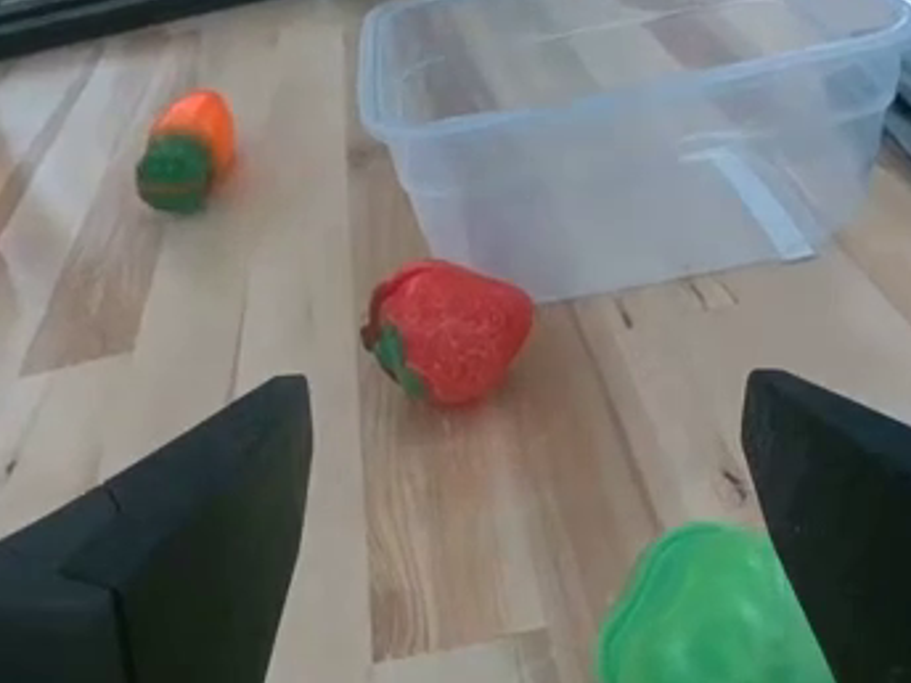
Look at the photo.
| distance from camera to the red toy strawberry near [448, 326] | 0.254 m |
| width of the red toy strawberry near [448, 326] in scene | 0.046 m |
